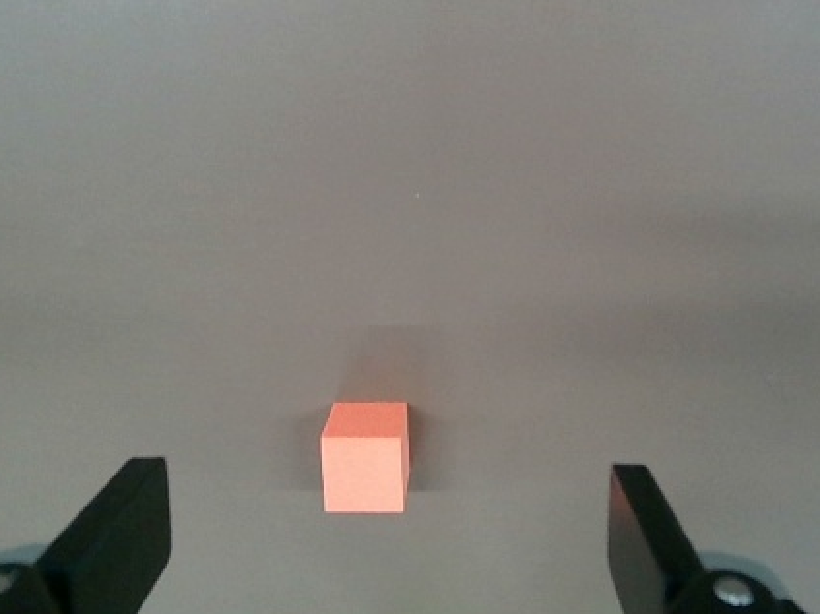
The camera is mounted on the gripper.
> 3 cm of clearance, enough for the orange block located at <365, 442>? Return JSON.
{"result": false}
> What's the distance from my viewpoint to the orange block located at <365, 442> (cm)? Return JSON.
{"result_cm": 55.5}
